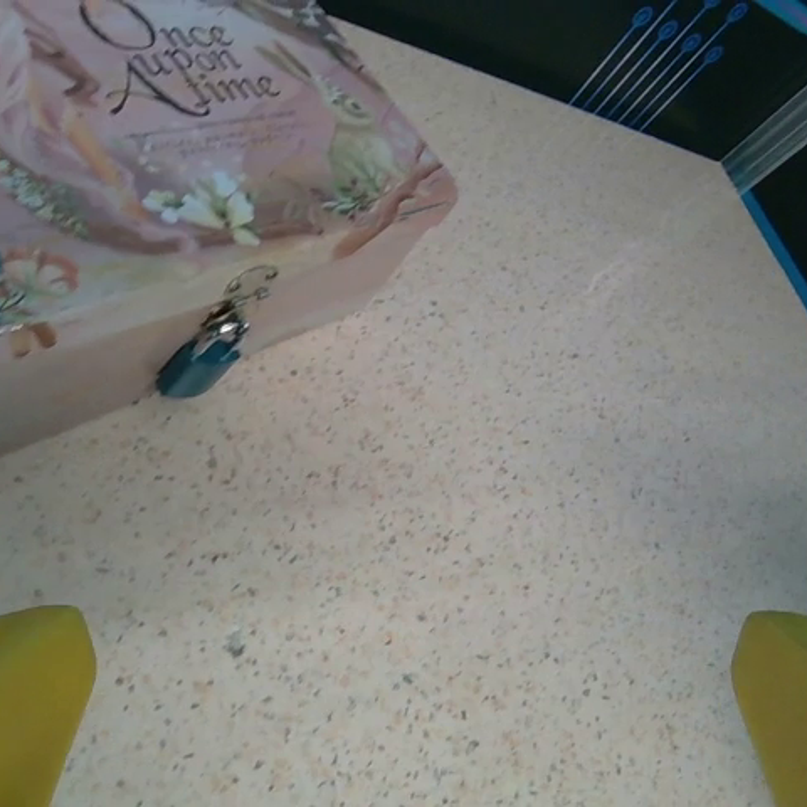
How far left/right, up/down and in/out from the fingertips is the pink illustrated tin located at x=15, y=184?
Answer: 11.2 centimetres to the left, 4.5 centimetres up, 12.2 centimetres forward
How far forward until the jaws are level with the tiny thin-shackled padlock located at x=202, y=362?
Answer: approx. 15.8 centimetres
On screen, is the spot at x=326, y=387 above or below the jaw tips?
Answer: above
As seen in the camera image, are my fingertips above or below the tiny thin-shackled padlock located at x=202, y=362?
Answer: below
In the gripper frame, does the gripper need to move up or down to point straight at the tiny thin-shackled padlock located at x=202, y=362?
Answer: down
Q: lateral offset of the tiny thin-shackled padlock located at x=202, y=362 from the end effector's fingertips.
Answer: 7.9 centimetres to the left
